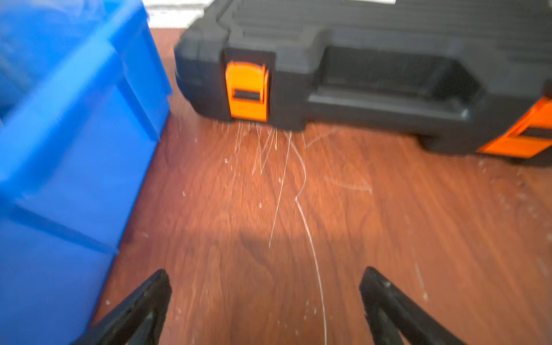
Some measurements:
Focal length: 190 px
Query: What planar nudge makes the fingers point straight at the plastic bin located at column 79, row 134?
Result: 8.4 centimeters left and 6.0 centimeters up
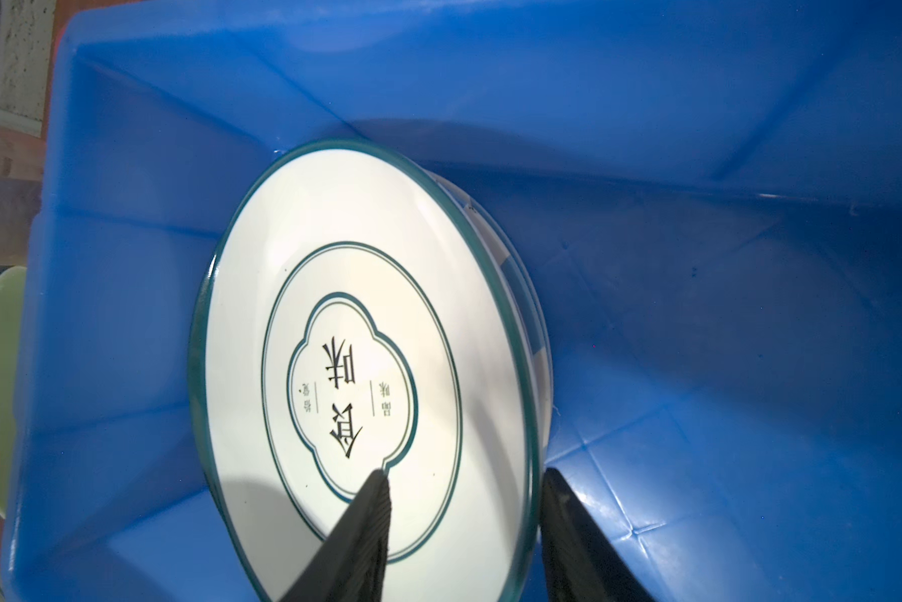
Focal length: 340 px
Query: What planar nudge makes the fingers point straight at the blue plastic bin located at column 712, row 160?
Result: 8.6 centimeters right and 7.4 centimeters up
